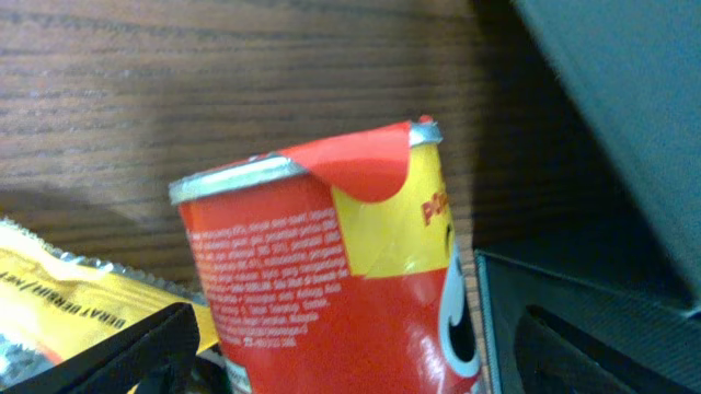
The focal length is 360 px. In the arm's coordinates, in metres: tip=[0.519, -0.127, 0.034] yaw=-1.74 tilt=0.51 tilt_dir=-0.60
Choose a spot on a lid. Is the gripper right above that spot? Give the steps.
Lid: pixel (368, 153)
Where the gripper would land: (349, 323)
Error right in the image ≈ -0.005 m (measured parallel to the ground, though from here the point appears right of the landing spot)
Error up in the image ≈ 0.041 m
Image right, in the arm's axes = (cos(yaw), sin(yaw)) = (cos(-1.74), sin(-1.74)) = (-0.168, -0.986)
Image up, in the arm's axes = (-sin(yaw), cos(yaw)) = (0.986, -0.168)
Move = error right × image right + error up × image up = -0.005 × (-0.168, -0.986) + 0.041 × (0.986, -0.168) = (0.041, -0.002) m
Target = tip + move = (0.519, -0.127) + (0.041, -0.002) = (0.560, -0.129) m
Distance to move = √(0.041² + (-0.002)²) = 0.041 m
Lined up (within 0.02 m)? 0.041 ≥ 0.02, so no
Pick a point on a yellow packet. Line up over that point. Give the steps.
Yellow packet: pixel (69, 302)
Where the gripper would land: (349, 323)
Error right in the image ≈ -0.074 m
Error up in the image ≈ 0.005 m
Image right, in the arm's axes = (cos(yaw), sin(yaw)) = (cos(-1.74), sin(-1.74)) = (-0.168, -0.986)
Image up, in the arm's axes = (-sin(yaw), cos(yaw)) = (0.986, -0.168)
Move = error right × image right + error up × image up = -0.074 × (-0.168, -0.986) + 0.005 × (0.986, -0.168) = (0.017, 0.072) m
Target = tip + move = (0.519, -0.127) + (0.017, 0.072) = (0.536, -0.055) m
Distance to move = √(0.017² + 0.072²) = 0.074 m
Already lined up (within 0.02 m)? 0.074 ≥ 0.02, so no
